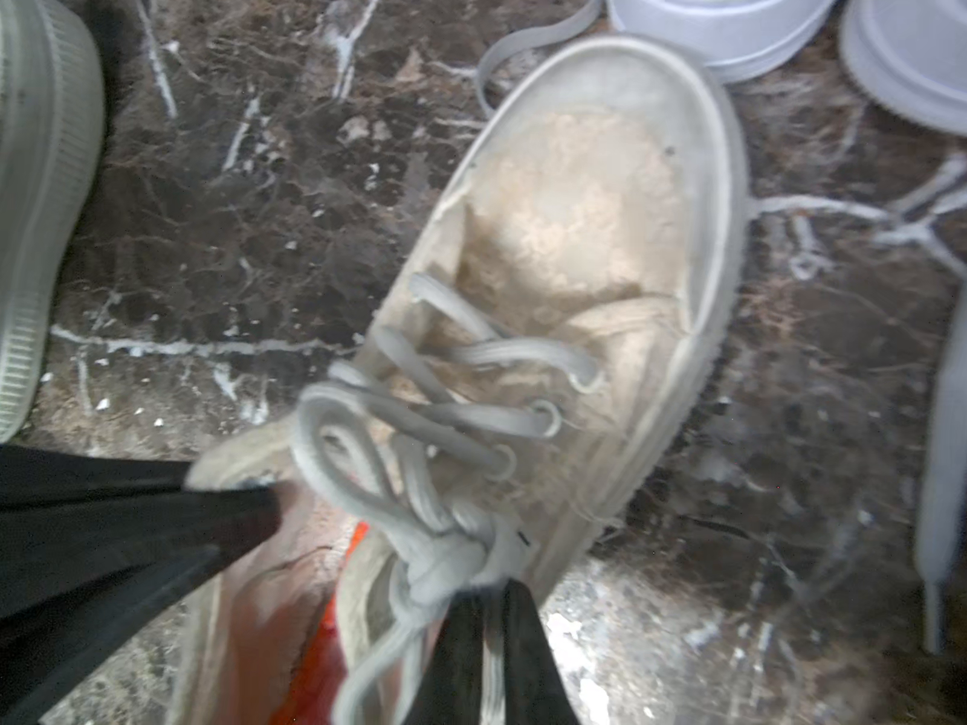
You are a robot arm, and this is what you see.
left-right and up-down from the gripper's centerline to the shoe near (x=5, y=77) (centimetres) ... left: 25 and up: 12
TCP approach offset of the shoe near (x=5, y=77) (centimetres) ... 18
